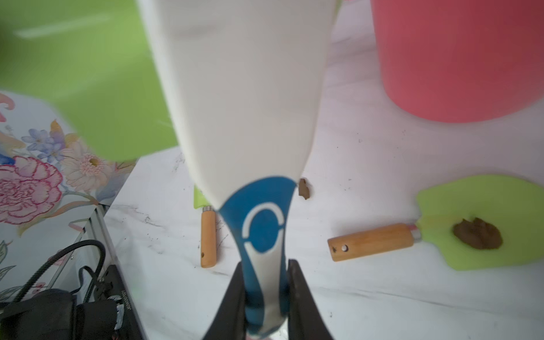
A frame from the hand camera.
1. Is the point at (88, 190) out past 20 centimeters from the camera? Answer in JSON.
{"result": true}
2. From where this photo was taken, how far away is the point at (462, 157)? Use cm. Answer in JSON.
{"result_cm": 21.2}
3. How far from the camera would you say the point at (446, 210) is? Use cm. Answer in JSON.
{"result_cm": 20.0}
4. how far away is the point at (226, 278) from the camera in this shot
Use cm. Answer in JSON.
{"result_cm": 29.2}
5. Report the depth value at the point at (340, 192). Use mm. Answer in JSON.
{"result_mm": 255}
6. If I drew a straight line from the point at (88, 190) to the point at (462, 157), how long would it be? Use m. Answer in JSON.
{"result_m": 0.773}
